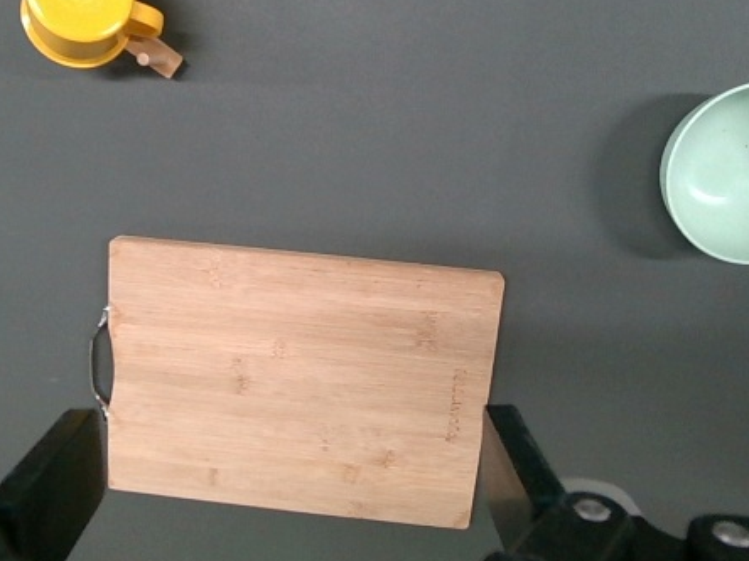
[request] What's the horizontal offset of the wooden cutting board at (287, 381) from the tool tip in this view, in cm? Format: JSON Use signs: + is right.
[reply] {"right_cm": -3.2}
